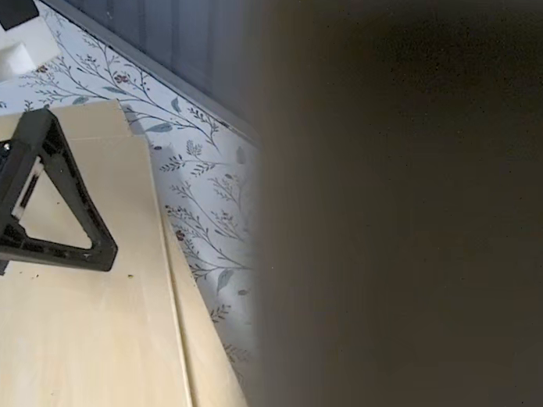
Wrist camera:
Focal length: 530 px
What's the range from the camera to the spot at pixel column 169, row 176 in metres? Return JSON. -> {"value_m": 0.611}
What's the range from the camera to the spot at pixel column 212, row 3 in metres? Return JSON. -> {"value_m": 0.660}
What's the range from the camera to the spot at pixel column 136, row 394 in metres? Return JSON. -> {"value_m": 0.384}
What's the range from the camera to the spot at pixel column 130, row 393 in metres? Return JSON. -> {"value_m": 0.385}
